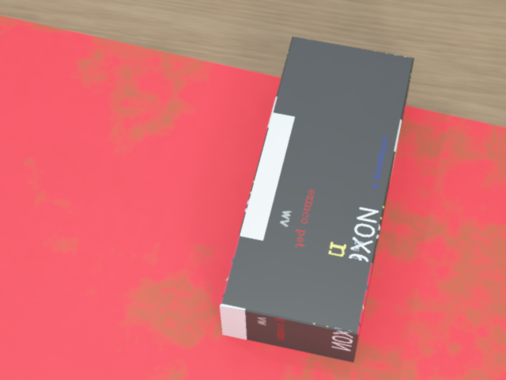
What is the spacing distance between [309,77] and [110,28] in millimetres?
140

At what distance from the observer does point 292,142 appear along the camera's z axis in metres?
0.59

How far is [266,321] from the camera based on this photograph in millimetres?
546

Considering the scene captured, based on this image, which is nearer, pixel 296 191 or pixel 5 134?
pixel 296 191

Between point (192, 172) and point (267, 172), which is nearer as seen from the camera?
point (267, 172)

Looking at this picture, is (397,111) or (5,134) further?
(5,134)

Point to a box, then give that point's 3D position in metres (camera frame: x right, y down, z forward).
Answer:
(318, 200), at (0.033, 0.005, 0.569)

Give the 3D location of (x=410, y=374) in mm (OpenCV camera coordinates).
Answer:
(79, 92, 563)

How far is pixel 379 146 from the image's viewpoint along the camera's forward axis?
58.4 centimetres

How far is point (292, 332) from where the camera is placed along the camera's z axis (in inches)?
21.69

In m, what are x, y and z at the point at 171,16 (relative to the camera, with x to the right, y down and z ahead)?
(-0.049, -0.104, 0.679)

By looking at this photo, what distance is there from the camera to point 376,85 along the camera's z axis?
603 millimetres

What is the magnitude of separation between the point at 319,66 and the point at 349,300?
0.14m

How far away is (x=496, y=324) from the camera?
57.5 cm

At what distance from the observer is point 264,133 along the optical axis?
0.63 metres

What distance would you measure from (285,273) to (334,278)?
24 millimetres

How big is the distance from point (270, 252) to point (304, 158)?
57mm

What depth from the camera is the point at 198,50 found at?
667mm
